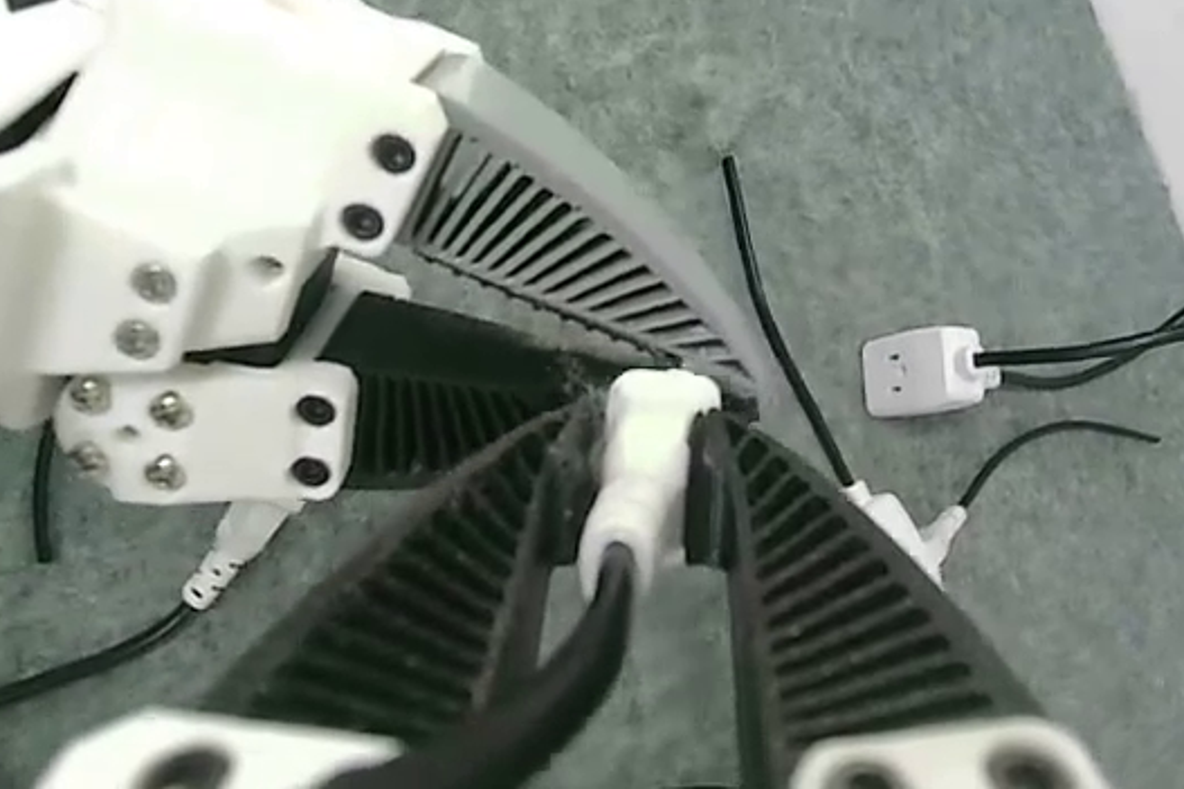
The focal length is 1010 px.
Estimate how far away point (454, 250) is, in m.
0.15
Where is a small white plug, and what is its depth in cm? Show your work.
Location: (922, 372)
Opposite edges: (924, 329), (936, 412)
Span in pixels = √((936 − 924)² + (412 − 329)²) = 84 px
Physical span ≈ 3.0 cm
Distance = focal length × physical span / span in pixels = 1010 × 3.0 / 84 = 36.1 cm
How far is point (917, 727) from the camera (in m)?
0.08
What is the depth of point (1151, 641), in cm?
44.5
